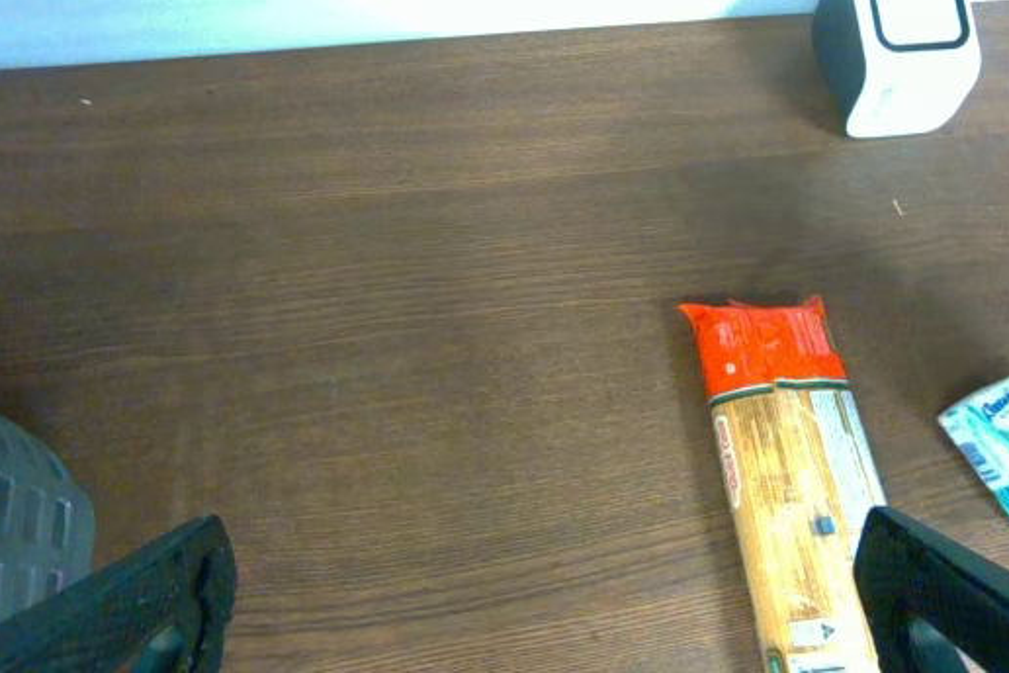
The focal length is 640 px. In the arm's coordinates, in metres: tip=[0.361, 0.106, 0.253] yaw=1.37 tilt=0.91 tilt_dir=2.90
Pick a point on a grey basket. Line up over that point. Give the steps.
Grey basket: at (6, 507)
Spot straight below the gripper: (522, 609)
Offset right in the picture ≈ -0.214 m
Offset up in the picture ≈ 0.033 m
Picture right, in the arm's axes = (cos(yaw), sin(yaw)) = (cos(1.37), sin(1.37)) = (0.199, 0.980)
Picture up, in the arm's axes = (-sin(yaw), cos(yaw)) = (-0.980, 0.199)
Move = offset right × picture right + offset up × picture up = -0.214 × (0.199, 0.980) + 0.033 × (-0.980, 0.199) = (-0.075, -0.203) m
Goal = tip + move = (0.361, 0.106) + (-0.075, -0.203) = (0.286, -0.097) m
Distance to move = √((-0.075)² + (-0.203)²) = 0.216 m
Already lined up (within 0.02 m)? 0.216 ≥ 0.02, so no
